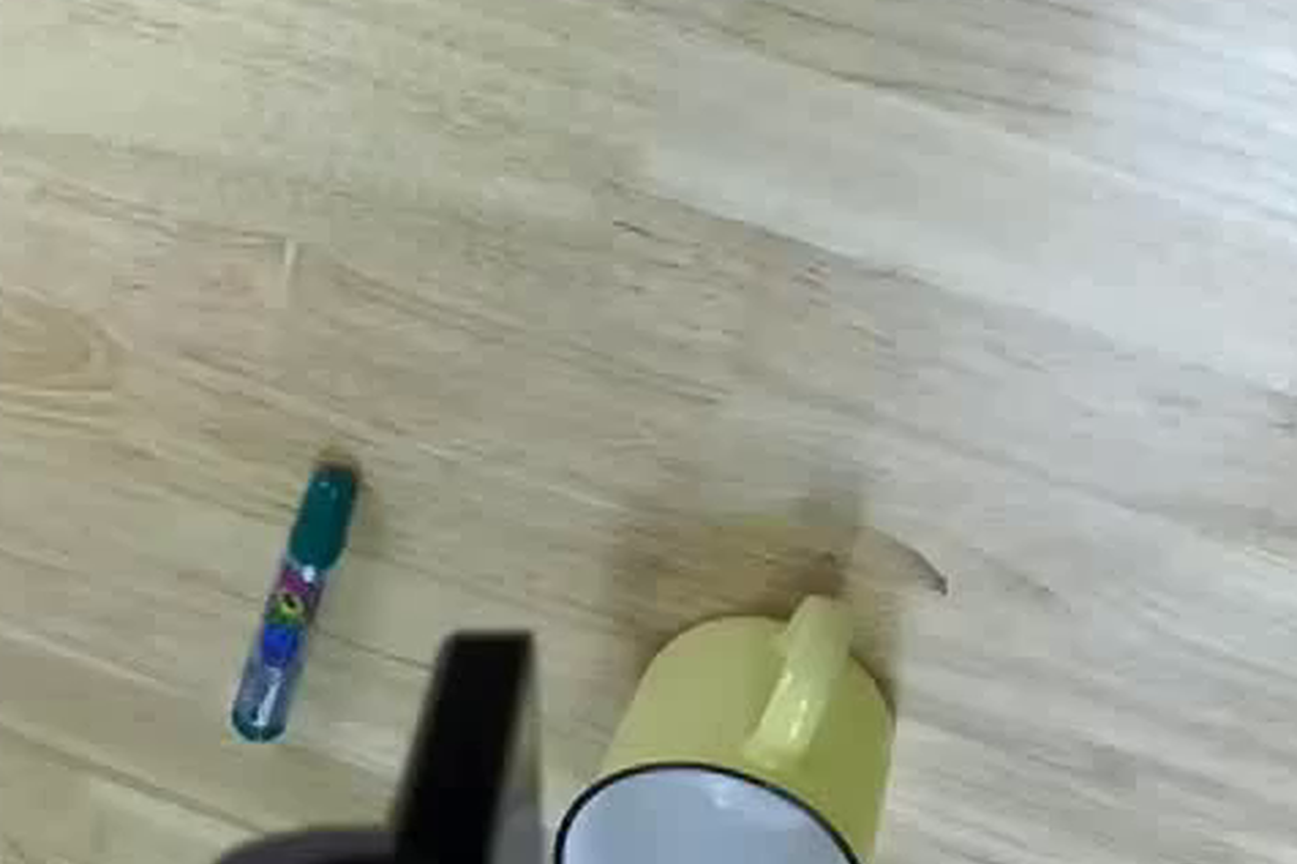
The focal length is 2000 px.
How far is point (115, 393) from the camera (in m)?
0.661
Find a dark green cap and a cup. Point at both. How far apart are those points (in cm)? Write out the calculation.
Dark green cap: at (320, 532), depth ≈ 65.1 cm
Cup: at (717, 832), depth ≈ 59.2 cm
Gap across the image ≈ 15.6 cm
Depth gap = 65.1 − 59.2 = 5.9 cm
Distance = √(gap across the image² + depth gap²) = √(15.6² + 5.9²) = 16.7 cm
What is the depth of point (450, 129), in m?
0.581
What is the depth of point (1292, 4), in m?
0.506
